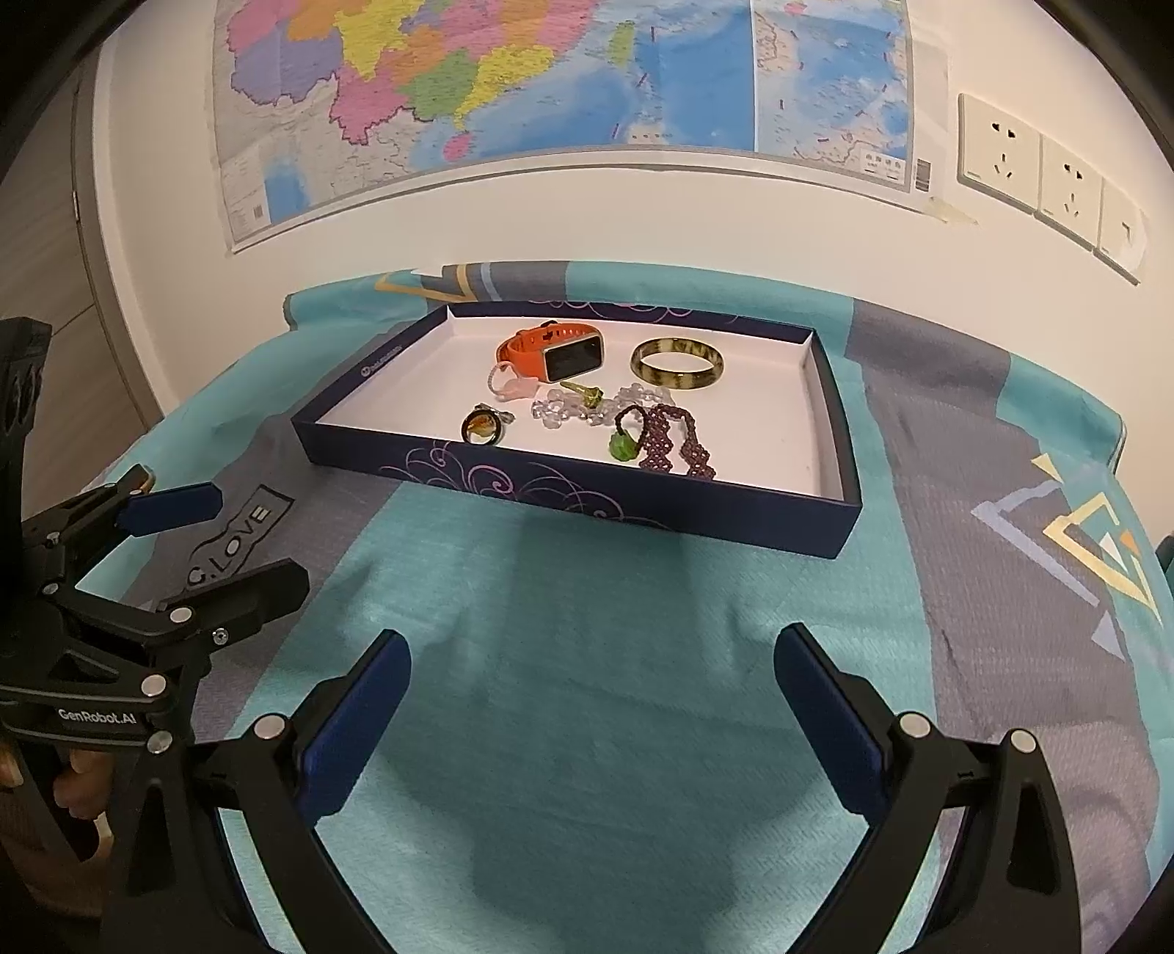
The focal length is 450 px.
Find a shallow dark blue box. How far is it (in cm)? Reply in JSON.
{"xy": [808, 525], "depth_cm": 16.1}
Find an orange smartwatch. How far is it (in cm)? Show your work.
Location: (552, 352)
Edges: (511, 363), (602, 337)
Span in pixels = sqrt((602 - 511)**2 + (363 - 337)**2) = 95 px
Physical span ~ 6.2 cm
Distance = focal length * physical span / span in pixels = 450 * 6.2 / 95 = 29.4 cm
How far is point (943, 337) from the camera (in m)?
0.280
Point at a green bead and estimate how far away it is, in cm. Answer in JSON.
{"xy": [621, 445], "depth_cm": 21.6}
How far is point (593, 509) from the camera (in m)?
0.192
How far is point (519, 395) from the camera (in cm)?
26.8
